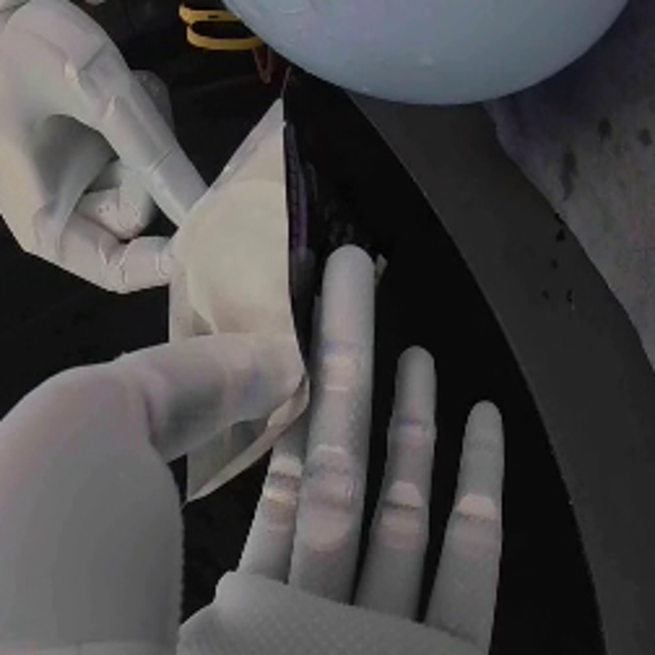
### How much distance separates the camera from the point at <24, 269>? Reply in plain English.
Roughly 708 mm from the viewpoint.

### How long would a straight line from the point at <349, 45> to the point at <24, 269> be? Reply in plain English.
My estimate is 996 mm.

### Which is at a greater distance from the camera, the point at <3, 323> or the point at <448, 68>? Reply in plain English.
Farther: the point at <3, 323>

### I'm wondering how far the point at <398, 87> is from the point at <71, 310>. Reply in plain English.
Around 798 mm.

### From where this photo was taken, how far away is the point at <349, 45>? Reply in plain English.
It's about 104 mm away.

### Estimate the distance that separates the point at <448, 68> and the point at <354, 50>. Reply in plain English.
About 29 mm apart.

